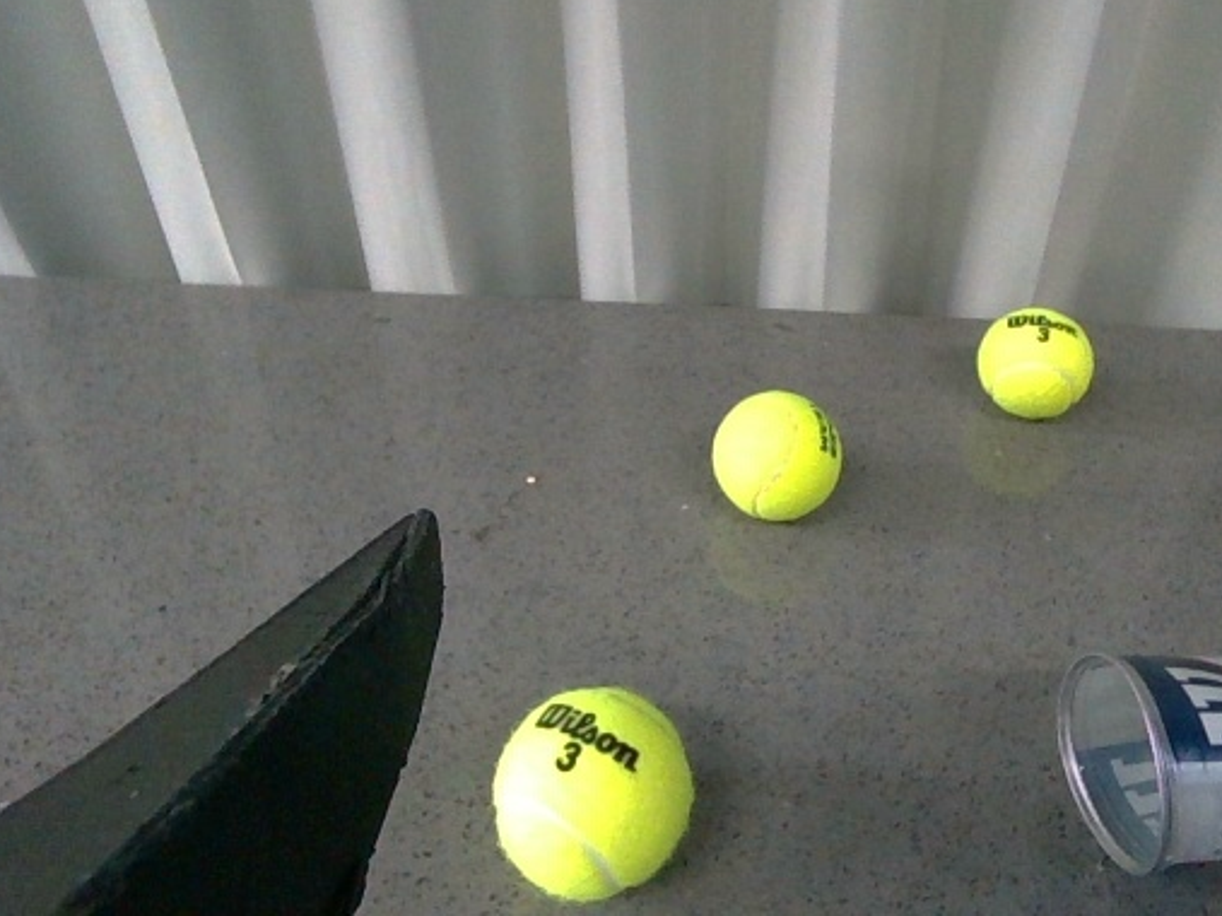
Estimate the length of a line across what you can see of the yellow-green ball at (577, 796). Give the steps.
Physical span: about 6.5 cm
Edge pixels: (496, 817), (688, 769)
Span in pixels = sqrt((688 - 496)^2 + (817 - 769)^2) = 198 px
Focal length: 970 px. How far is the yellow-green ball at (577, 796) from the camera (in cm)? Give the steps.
Distance from the camera = focal length * physical span / span in pixels = 970 * 6.5 / 198 = 31.8 cm
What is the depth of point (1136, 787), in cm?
36.7
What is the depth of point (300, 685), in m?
0.07
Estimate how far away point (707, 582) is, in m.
0.47
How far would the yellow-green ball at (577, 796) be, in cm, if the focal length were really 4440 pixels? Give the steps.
Distance from the camera = focal length * physical span / span in pixels = 4440 * 6.5 / 198 = 145.8 cm
